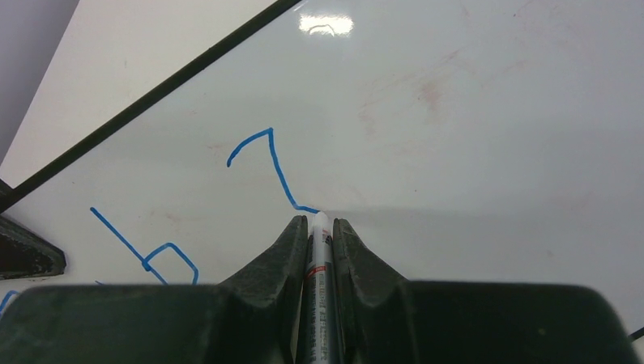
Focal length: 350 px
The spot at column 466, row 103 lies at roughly 6.7 in from the camera.
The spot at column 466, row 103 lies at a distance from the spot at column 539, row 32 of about 1.8 in.
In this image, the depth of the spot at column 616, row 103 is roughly 6.9 in.
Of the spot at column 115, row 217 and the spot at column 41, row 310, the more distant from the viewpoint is the spot at column 115, row 217.
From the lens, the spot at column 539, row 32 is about 6.4 in away.
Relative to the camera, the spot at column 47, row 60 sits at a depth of 26.1 in.
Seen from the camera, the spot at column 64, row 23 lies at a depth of 26.9 in.
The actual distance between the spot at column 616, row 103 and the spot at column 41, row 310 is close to 9.2 in.
